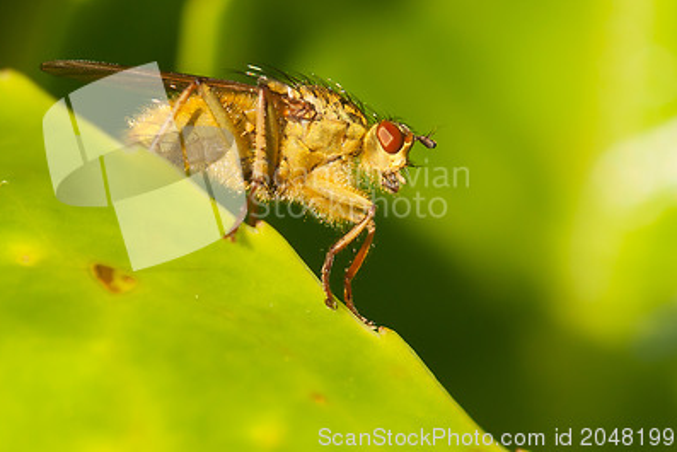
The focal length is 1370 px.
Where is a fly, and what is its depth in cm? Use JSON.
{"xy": [283, 145], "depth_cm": 3.9}
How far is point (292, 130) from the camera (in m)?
0.04
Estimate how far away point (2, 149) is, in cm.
2.7
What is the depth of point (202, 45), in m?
0.03
